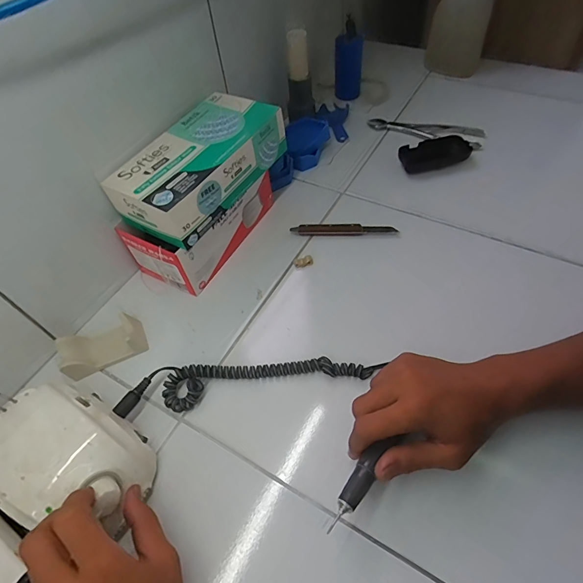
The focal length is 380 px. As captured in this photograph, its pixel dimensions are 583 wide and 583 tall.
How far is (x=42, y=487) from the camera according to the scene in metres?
0.315

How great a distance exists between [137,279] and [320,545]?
390 millimetres

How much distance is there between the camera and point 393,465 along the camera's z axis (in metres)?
0.319

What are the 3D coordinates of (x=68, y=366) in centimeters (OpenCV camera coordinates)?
(-25.0, 8.4, 43.1)

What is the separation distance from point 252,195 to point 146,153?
0.144 m

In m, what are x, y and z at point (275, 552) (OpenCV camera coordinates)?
(-0.015, 0.233, 0.343)

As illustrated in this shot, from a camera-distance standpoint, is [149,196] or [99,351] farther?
[99,351]

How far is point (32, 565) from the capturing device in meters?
0.261

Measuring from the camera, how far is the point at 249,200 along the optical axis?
53.0 cm

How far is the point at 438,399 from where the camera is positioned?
0.318m

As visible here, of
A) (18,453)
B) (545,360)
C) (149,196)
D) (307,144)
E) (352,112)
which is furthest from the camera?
(352,112)

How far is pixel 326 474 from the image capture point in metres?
0.371

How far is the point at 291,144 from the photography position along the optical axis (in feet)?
2.053

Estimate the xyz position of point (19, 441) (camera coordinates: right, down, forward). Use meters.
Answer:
(-0.235, 0.130, 0.332)

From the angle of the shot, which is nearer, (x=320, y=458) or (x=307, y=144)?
(x=320, y=458)

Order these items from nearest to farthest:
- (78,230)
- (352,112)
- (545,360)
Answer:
(545,360), (78,230), (352,112)

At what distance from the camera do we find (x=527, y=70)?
0.713 m

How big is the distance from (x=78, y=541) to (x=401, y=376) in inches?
10.71

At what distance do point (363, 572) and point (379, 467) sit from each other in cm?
9.8

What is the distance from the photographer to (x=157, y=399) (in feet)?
1.415

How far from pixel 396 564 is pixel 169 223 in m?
0.387

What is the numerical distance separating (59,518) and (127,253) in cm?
32.0

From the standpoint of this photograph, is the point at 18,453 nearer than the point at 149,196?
Yes
